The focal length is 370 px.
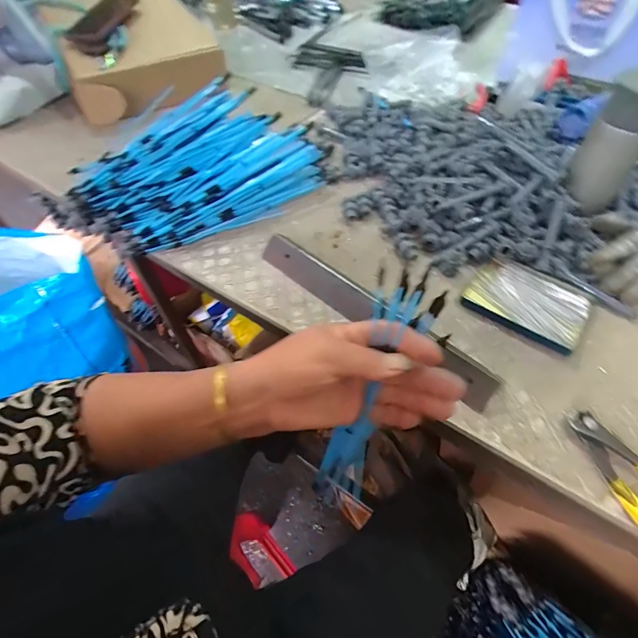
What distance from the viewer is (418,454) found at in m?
0.89

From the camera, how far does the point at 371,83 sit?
28.68 inches

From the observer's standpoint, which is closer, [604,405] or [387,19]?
[604,405]

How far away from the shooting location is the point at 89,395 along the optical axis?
0.29 meters

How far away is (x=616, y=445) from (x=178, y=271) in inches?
20.03

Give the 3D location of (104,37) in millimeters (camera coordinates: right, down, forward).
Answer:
(-372, -488, 639)

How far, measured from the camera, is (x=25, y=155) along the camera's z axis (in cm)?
65.2

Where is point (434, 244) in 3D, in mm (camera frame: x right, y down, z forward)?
(150, -96, 478)

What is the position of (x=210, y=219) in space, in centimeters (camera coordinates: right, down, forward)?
(-14.6, -13.3, 49.4)

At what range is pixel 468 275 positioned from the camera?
450 mm

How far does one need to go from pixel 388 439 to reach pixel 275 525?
1.256 feet

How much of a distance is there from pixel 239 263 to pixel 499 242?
1.076ft

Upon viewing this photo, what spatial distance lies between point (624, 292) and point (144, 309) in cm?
114.7

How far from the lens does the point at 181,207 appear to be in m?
0.48

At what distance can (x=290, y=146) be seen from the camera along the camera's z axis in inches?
20.80

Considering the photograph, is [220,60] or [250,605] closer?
[250,605]

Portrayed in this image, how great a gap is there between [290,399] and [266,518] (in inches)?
34.96

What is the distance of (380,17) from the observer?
97.2 centimetres

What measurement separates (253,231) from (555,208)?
385mm

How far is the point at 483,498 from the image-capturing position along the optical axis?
2.300 feet

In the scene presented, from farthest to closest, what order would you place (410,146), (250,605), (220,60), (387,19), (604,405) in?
1. (387,19)
2. (220,60)
3. (410,146)
4. (250,605)
5. (604,405)

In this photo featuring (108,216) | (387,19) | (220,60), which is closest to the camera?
(108,216)

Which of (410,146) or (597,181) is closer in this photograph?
(597,181)
